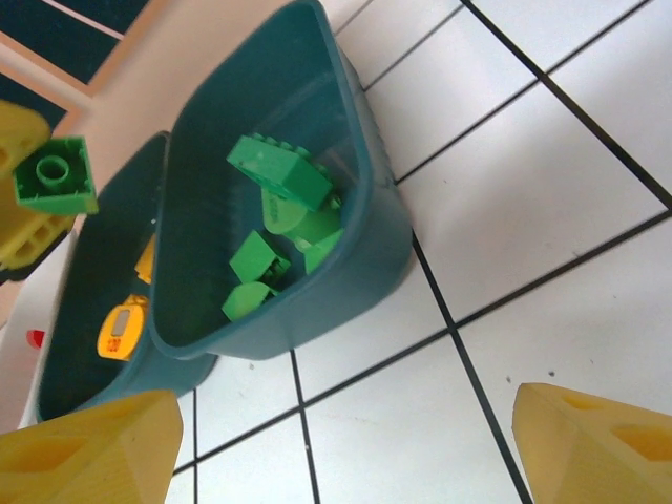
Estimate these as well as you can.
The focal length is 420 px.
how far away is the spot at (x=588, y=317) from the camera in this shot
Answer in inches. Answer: 6.4
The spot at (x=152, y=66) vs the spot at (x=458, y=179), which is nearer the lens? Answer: spot at (x=458, y=179)
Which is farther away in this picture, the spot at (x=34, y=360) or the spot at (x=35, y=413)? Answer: spot at (x=34, y=360)
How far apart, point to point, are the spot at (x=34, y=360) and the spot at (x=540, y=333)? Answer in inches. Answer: 20.9
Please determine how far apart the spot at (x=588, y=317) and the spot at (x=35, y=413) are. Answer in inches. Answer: 14.8
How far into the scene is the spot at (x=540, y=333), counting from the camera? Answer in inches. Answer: 6.8
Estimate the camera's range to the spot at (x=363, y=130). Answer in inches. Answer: 7.7
